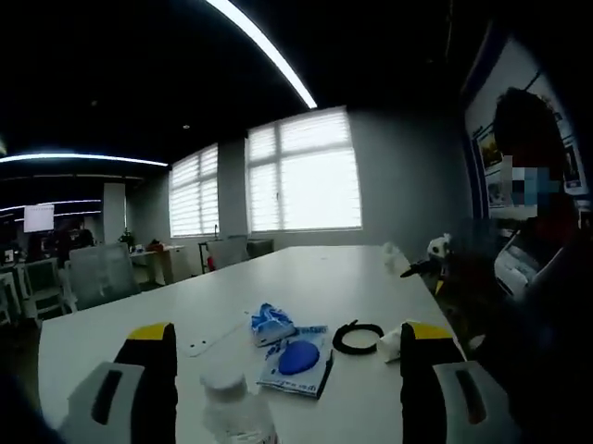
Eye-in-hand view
**Next, the distance between the crumpled blue wrapper at [270, 323] and point [194, 173]. [m] Roughly is fine. Format: JSON**
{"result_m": 4.11}

**Where along the depth axis is the blue disc at [298, 361], counting from the camera (m)? Roughly is fine. Format: JSON**
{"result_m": 0.32}

**whats closer to the camera point [437, 252] or the crumpled blue wrapper at [270, 323]
Format: JSON**
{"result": "crumpled blue wrapper at [270, 323]"}

**Is the distance from the camera to point [194, 173] smaller than the distance from the camera to point [253, 375]? Format: JSON**
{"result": false}

**Estimate depth: point [350, 296]. [m] Roughly is fine. Format: JSON**
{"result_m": 0.67}

**Please report the distance between the lens and point [363, 249]. [m] Roughly is fine. Format: JSON**
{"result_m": 1.67}

